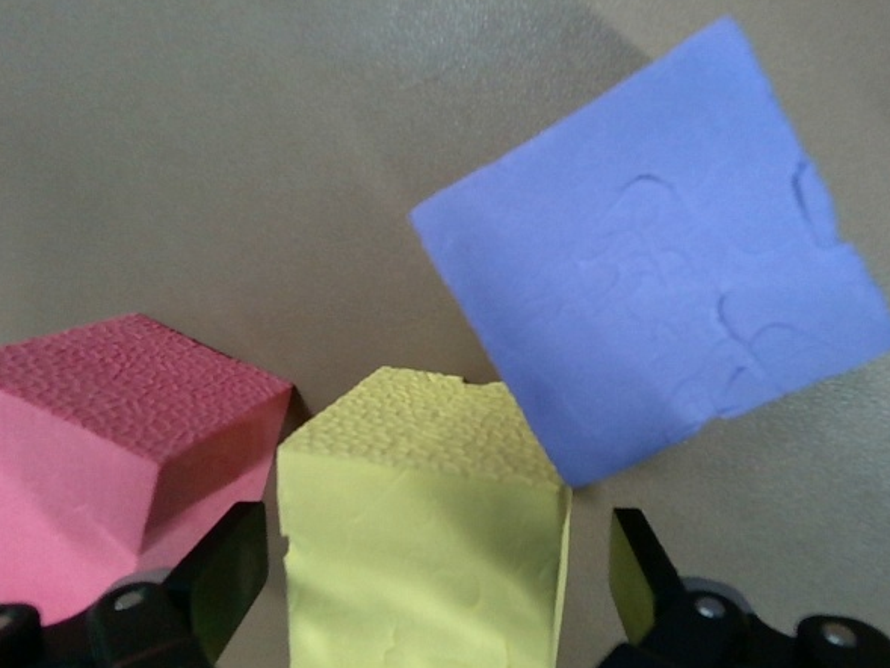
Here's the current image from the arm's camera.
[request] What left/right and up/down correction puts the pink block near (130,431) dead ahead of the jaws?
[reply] 7.0 cm left; 3.8 cm up.
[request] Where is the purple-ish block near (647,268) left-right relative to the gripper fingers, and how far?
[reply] 3.9 cm right.
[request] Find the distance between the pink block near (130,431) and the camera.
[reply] 13.5 cm.
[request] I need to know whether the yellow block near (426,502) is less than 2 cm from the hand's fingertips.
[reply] No.
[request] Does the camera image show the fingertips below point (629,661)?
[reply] No.
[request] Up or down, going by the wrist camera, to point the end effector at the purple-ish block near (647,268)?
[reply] Up.
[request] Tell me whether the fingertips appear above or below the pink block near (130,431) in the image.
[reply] Below.
